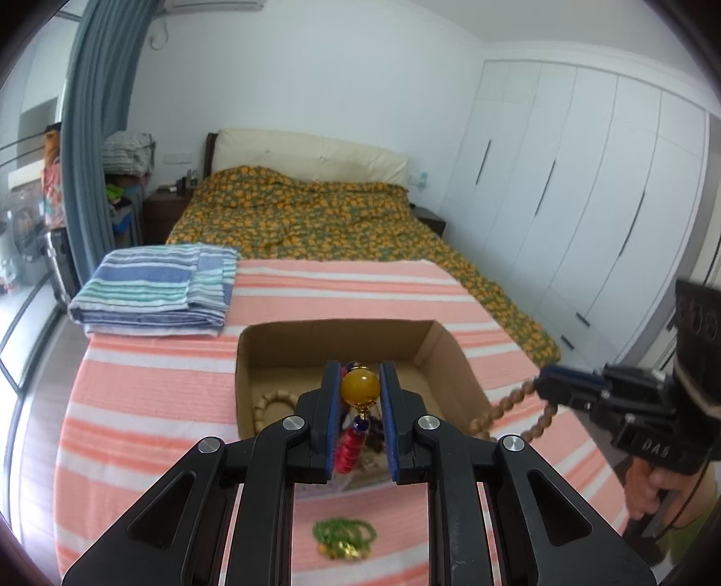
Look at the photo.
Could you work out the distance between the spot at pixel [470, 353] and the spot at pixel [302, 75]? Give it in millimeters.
2354 mm.
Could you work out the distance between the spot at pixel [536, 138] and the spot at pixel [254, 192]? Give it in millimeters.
2297 mm.
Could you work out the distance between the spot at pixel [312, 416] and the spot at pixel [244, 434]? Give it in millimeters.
203 mm.
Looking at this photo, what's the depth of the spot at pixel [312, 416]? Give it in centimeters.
8.3 cm.
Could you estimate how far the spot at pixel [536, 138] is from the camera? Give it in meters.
1.674 m.
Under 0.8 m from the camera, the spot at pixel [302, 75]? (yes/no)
No.
